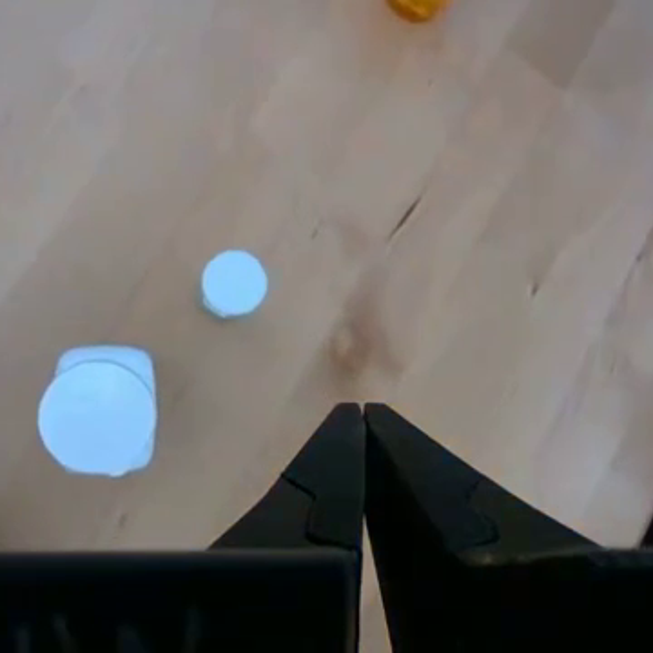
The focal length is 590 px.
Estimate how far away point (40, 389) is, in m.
0.281
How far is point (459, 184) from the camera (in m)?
0.333
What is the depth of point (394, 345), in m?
0.322
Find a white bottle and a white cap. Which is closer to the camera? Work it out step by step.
White bottle: pixel (98, 405), depth: about 20.6 cm
White cap: pixel (234, 280), depth: about 24.0 cm
Compare the depths: 20.6 < 24.0
Answer: white bottle
